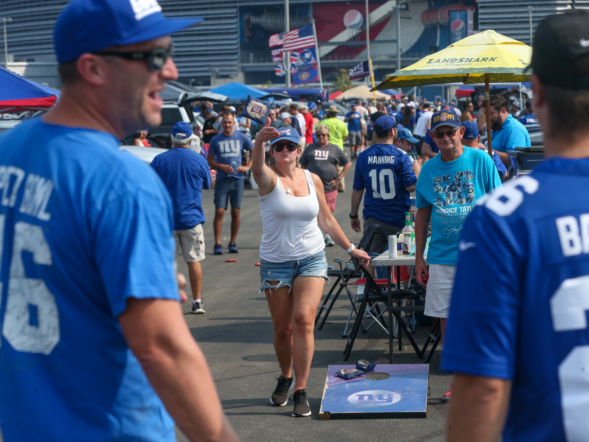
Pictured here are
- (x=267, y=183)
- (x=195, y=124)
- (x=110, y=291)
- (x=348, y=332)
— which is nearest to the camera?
(x=110, y=291)

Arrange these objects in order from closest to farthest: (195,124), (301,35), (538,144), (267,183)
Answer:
(267,183)
(538,144)
(195,124)
(301,35)

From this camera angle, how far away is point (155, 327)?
2.89 meters

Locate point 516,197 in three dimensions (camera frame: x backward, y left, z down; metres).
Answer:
(-2.79, -0.47, -0.05)

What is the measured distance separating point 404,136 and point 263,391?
949 centimetres

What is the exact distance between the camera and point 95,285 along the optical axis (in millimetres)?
2998

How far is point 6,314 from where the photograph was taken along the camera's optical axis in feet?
10.6

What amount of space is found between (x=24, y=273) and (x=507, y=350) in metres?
1.14

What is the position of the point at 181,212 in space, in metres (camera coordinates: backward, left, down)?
(-16.01, 1.36, -0.10)

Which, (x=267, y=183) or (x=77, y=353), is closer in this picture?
(x=77, y=353)

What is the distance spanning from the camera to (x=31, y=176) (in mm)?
3102

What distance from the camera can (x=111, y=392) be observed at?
120 inches

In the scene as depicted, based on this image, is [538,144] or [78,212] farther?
[538,144]

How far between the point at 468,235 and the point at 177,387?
28.5 inches

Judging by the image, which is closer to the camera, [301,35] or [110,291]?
[110,291]

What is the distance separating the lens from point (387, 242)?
14.8 m

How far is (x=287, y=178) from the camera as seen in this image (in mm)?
10367

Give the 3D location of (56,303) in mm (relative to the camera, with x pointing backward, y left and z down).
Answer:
(-3031, 545, 190)

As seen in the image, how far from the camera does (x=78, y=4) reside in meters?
3.13

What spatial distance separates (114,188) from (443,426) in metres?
6.69

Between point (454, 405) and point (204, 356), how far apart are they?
10.0 meters

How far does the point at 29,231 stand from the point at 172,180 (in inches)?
511

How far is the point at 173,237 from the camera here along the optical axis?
10.0ft
